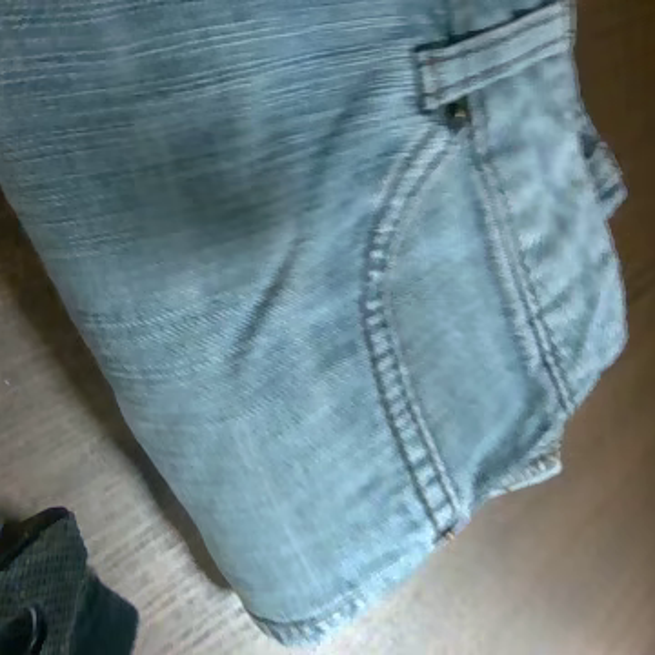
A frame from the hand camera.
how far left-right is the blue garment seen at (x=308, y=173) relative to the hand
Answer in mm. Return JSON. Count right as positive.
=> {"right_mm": -10}
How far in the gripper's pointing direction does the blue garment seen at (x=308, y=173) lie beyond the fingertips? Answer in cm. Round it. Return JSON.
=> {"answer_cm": 4}
